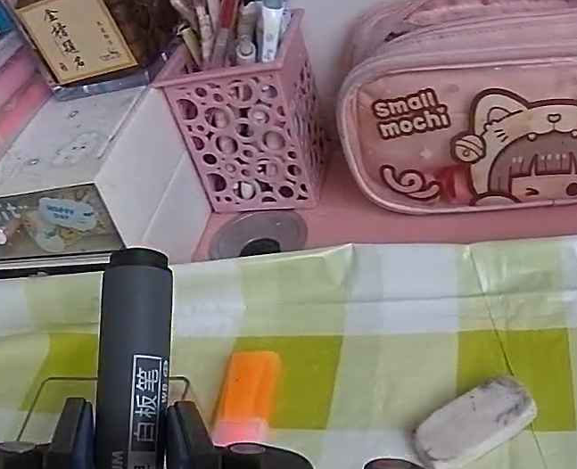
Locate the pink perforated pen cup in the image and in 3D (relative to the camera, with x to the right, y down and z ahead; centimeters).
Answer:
(245, 129), at (-2.3, -5.9, 37.6)

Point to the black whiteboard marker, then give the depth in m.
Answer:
(131, 409), 0.137 m

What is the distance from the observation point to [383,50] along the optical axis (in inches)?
12.53

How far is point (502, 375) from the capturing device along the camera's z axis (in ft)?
0.907

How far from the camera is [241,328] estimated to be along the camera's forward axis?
33.4cm

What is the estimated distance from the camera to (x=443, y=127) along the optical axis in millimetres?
319

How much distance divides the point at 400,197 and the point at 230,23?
128 millimetres

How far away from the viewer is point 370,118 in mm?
325

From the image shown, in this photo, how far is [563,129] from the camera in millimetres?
305

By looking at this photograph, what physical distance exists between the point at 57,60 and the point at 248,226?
148 millimetres

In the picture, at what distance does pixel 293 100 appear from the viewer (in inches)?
14.38

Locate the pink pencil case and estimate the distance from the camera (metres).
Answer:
[537,114], 0.303 metres

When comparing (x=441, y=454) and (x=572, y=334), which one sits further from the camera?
(x=572, y=334)

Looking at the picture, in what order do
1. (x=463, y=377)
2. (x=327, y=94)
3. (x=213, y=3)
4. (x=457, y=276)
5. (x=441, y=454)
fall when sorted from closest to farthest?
(x=441, y=454), (x=463, y=377), (x=457, y=276), (x=213, y=3), (x=327, y=94)

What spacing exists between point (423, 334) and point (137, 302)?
18.4cm

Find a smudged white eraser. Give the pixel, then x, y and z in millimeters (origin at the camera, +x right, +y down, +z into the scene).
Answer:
[476, 415], at (78, 70, 253)

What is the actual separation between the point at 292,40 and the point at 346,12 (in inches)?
1.79

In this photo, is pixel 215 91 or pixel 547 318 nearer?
pixel 547 318

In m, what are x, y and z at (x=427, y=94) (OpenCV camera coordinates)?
(0.068, -0.066, 0.308)

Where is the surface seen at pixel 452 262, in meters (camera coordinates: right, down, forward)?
(0.080, 0.013, 0.316)

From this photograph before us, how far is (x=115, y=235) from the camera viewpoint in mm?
312
